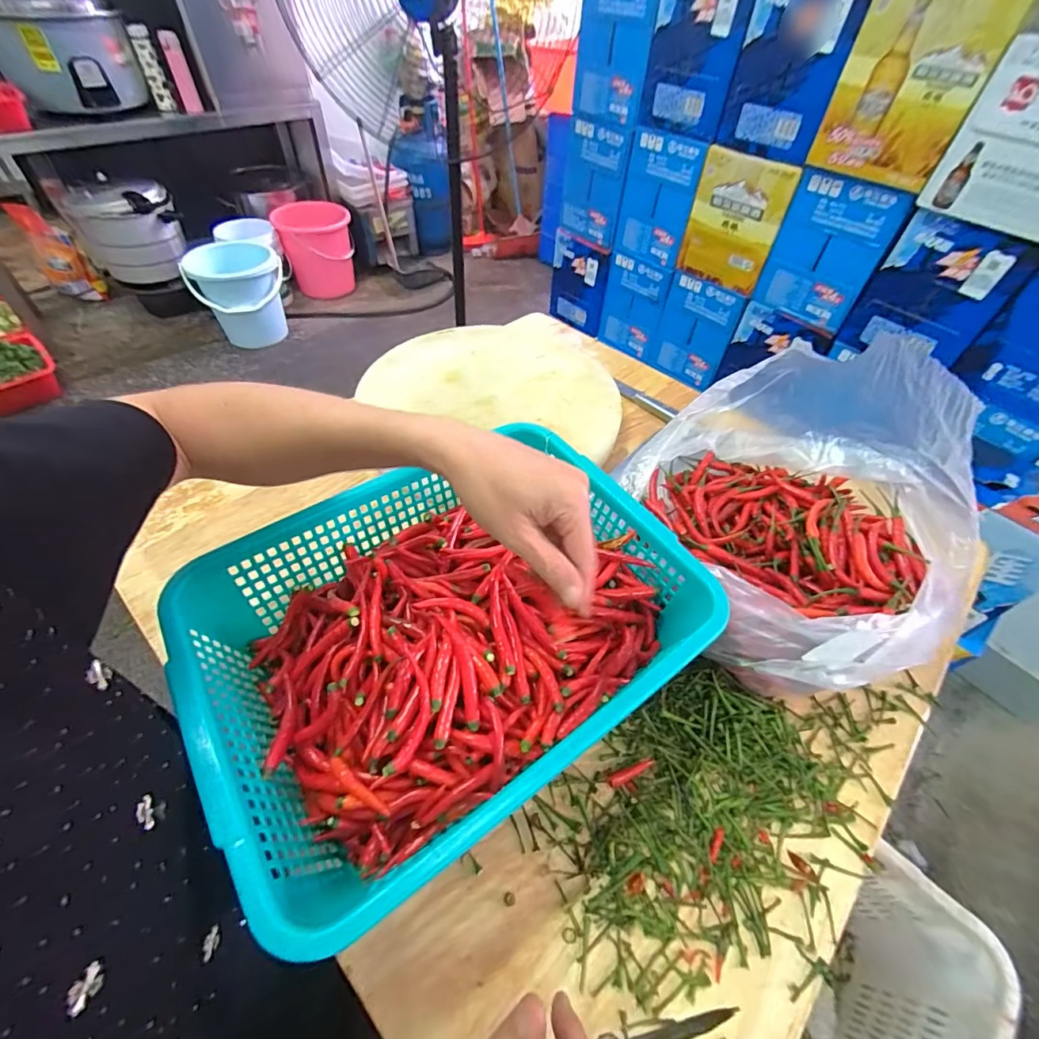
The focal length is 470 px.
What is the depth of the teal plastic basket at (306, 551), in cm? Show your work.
Edges: (250, 932), (702, 564)
Actual span: about 50.6 cm
Span in the image = sqrt((702 - 250)^2 + (932 - 564)^2) = 583 px
Distance = focal length * actual span / span in the image = 470 * 50.6 / 583 = 40.8 cm
